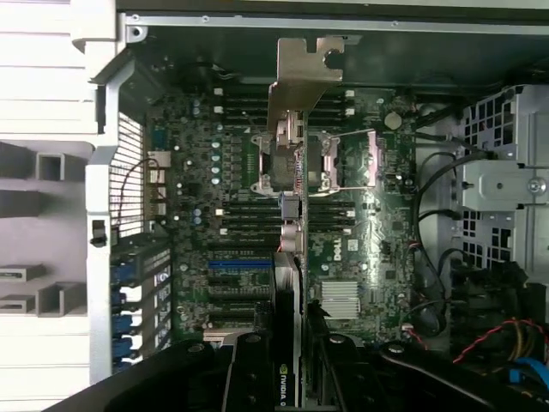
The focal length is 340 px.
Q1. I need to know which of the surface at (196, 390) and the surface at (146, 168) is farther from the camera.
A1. The surface at (146, 168).

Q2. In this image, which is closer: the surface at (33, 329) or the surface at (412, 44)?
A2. The surface at (412, 44).

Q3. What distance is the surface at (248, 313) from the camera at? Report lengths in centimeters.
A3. Approx. 39.4 cm.

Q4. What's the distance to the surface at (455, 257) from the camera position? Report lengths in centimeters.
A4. Approx. 41.1 cm.

